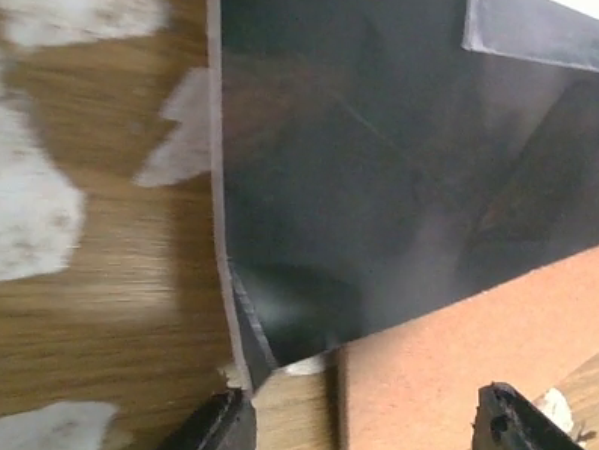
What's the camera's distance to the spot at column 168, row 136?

Around 3.2 inches.

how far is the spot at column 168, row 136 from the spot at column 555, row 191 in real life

The distance is about 4.0 inches.

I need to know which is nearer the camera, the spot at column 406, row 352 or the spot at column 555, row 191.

Going with the spot at column 406, row 352.

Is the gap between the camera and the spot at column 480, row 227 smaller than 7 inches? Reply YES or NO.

YES

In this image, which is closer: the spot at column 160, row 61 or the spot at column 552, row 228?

That would be the spot at column 160, row 61.

